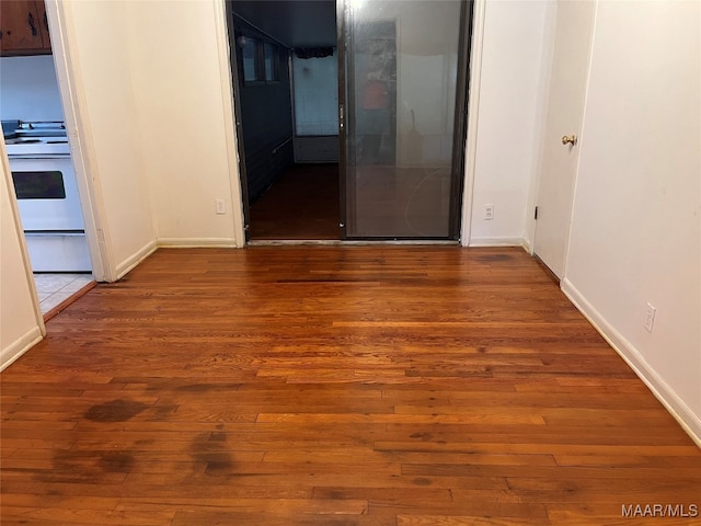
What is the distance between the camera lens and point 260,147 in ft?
21.5

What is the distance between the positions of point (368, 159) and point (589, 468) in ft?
9.38

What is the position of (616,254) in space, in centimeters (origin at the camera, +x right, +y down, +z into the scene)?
(132, -4, 257)

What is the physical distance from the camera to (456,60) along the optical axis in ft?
12.5

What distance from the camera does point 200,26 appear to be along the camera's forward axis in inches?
149

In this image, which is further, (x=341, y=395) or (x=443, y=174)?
(x=443, y=174)

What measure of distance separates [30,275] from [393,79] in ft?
8.94

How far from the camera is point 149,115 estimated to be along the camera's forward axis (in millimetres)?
4012

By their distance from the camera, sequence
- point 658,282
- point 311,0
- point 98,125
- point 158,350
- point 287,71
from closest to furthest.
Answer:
point 658,282 < point 158,350 < point 98,125 < point 311,0 < point 287,71

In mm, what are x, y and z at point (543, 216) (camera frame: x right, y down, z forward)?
(1394, -336, 3725)

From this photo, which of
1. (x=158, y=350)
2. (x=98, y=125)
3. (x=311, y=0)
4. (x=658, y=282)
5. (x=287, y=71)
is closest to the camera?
(x=658, y=282)

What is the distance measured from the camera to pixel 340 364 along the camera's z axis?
8.06 feet

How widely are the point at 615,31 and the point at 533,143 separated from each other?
131 cm

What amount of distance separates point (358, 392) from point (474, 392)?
0.50m

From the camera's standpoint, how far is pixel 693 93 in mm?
1931

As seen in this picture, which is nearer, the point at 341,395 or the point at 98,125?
the point at 341,395

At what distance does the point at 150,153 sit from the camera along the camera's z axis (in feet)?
13.5

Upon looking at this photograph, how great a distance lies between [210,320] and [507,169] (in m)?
2.51

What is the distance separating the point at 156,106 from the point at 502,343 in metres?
3.10

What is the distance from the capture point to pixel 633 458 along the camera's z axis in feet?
5.98

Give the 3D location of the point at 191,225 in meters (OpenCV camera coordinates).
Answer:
(-1.32, -0.31, 4.28)

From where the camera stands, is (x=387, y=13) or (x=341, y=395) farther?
(x=387, y=13)

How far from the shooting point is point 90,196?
132 inches
